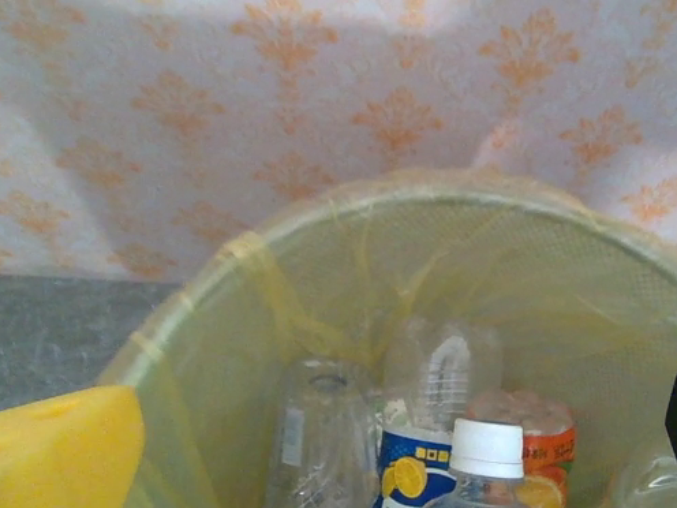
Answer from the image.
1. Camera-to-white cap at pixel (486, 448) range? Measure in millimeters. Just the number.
223
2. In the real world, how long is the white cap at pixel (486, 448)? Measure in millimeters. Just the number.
30
